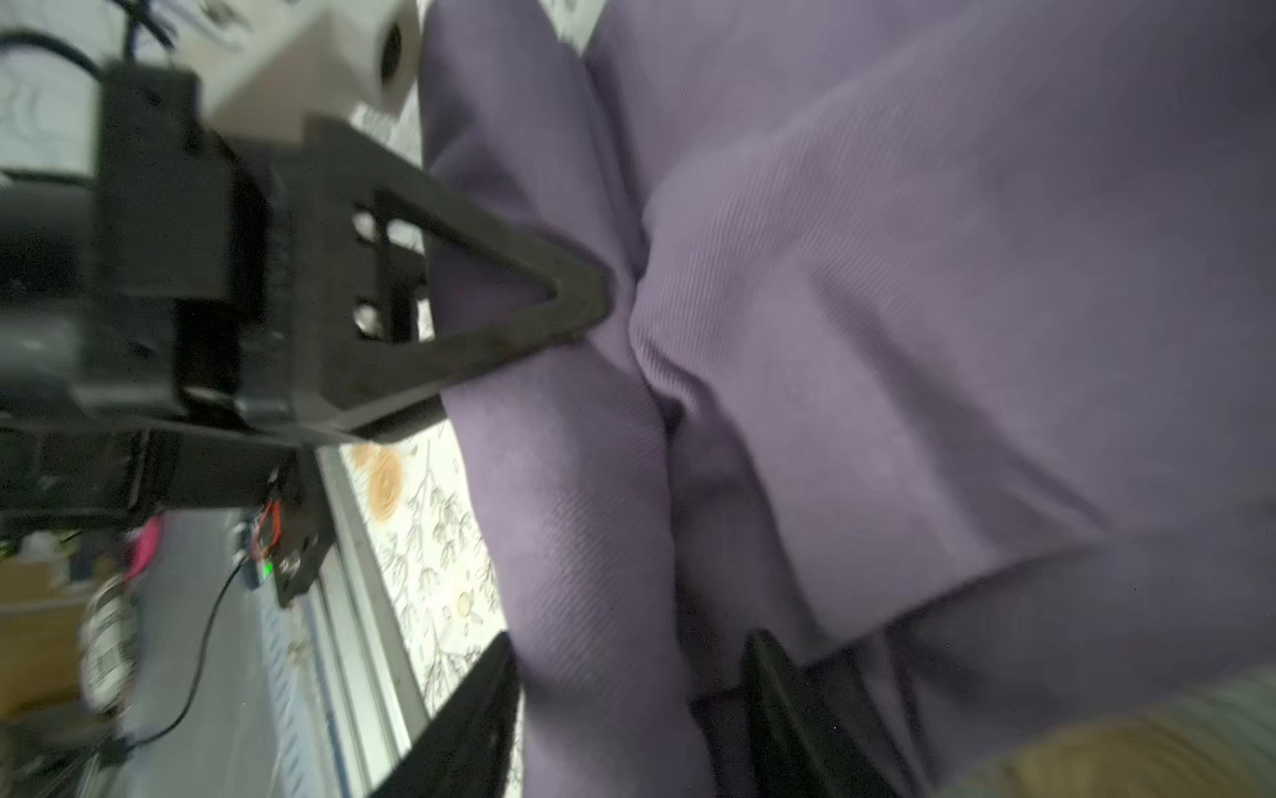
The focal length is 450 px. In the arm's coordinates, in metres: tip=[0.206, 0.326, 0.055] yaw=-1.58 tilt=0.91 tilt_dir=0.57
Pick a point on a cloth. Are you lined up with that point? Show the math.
Cloth: at (901, 430)
Where the gripper would land if it went straight down: (635, 654)
Error right in the image: about 0.054 m
Error up in the image: about 0.042 m
Image right, in the arm's axes = (cos(yaw), sin(yaw)) = (cos(-1.58), sin(-1.58)) = (-0.009, -1.000)
Image up, in the arm's axes = (-sin(yaw), cos(yaw)) = (1.000, -0.009)
Move = error right * image right + error up * image up = 0.054 * (-0.009, -1.000) + 0.042 * (1.000, -0.009) = (0.042, -0.054) m
Goal = tip + move = (0.206, 0.326) + (0.042, -0.054) = (0.248, 0.272) m
Distance to move = sqrt(0.042^2 + (-0.054)^2) = 0.068 m
Lined up (within 0.02 m)? 0.068 >= 0.02, so no
